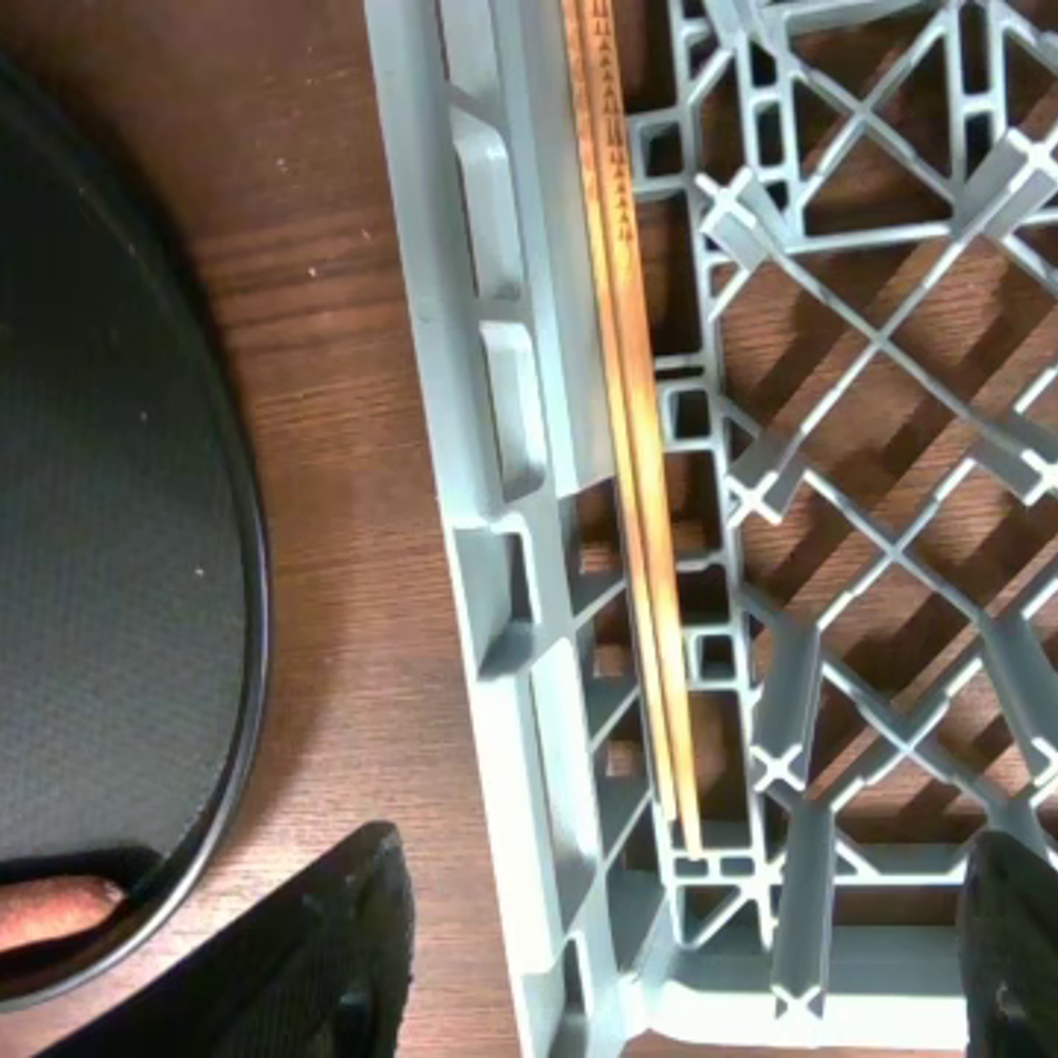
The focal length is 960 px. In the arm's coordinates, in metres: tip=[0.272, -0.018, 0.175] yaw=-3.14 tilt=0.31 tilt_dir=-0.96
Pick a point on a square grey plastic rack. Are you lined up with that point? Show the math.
Square grey plastic rack: at (474, 530)
Going straight down, the gripper lands at: (789, 540)
Gap right in the image ≈ -0.056 m
Gap up in the image ≈ 0.017 m
Image right, in the arm's axes = (cos(yaw), sin(yaw)) = (cos(-3.14), sin(-3.14)) = (-1.000, -0.002)
Image up, in the arm's axes = (-sin(yaw), cos(yaw)) = (0.002, -1.000)
Move = gap right × image right + gap up × image up = -0.056 × (-1.000, -0.002) + 0.017 × (0.002, -1.000) = (0.056, -0.017) m
Target = tip + move = (0.272, -0.018) + (0.056, -0.017) = (0.328, -0.035) m
Distance to move = √(0.056² + (-0.017)²) = 0.059 m
Lined up (within 0.02 m)? 0.059 ≥ 0.02, so no
